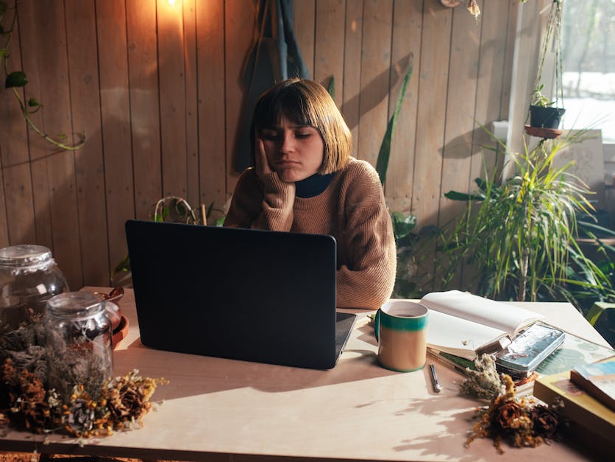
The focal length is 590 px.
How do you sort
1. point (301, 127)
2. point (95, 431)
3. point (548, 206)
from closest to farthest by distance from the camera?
1. point (95, 431)
2. point (301, 127)
3. point (548, 206)

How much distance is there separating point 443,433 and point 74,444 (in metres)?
0.58

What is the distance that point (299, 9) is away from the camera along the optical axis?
2799 mm

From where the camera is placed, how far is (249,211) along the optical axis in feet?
5.83

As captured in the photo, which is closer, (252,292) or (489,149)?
(252,292)

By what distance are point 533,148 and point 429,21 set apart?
2.60ft

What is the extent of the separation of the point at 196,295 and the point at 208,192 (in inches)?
76.8

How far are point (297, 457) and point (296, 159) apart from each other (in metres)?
0.82

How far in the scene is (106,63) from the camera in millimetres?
2956

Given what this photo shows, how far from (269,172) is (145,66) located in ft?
5.44

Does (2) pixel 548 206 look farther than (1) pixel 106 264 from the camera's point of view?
No

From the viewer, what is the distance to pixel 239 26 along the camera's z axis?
112 inches

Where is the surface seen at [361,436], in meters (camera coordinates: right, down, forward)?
(0.09, 0.32, 0.93)

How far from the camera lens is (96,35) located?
2.93 meters

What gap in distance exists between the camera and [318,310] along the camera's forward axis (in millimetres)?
1073

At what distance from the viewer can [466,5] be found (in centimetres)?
273

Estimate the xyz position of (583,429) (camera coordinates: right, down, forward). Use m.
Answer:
(0.43, 0.31, 0.91)

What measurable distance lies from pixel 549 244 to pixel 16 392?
6.98 ft

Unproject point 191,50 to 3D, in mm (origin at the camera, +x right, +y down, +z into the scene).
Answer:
(-569, -885, 2896)

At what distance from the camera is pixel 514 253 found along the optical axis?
2469mm

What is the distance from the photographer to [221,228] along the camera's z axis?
1.08 m

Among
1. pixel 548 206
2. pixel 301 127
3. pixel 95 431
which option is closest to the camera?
pixel 95 431

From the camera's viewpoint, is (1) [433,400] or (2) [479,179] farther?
(2) [479,179]
